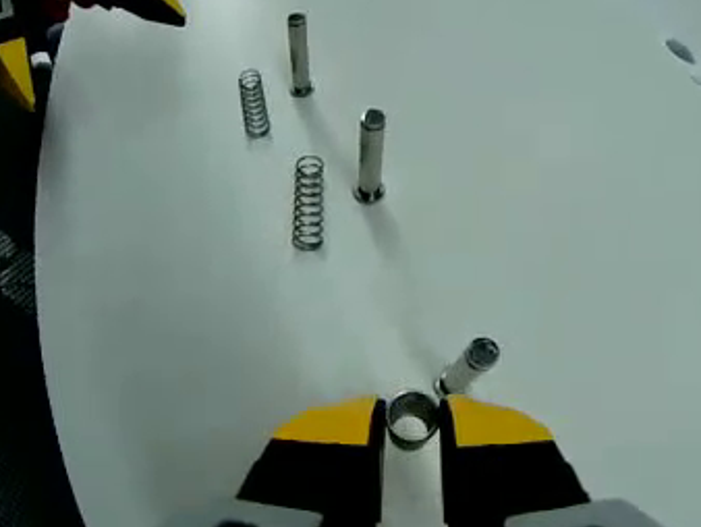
<question>In terms of distance from the camera, does pixel (438, 218) exceed pixel (100, 490)? (Y/N)</question>
<answer>Y</answer>
<question>How far is pixel (581, 220) from where the picture was taken in metres?</question>
<answer>0.235 metres</answer>
<question>Let me know the depth of pixel (281, 94). I need it in metres.</question>
<answer>0.281 metres</answer>
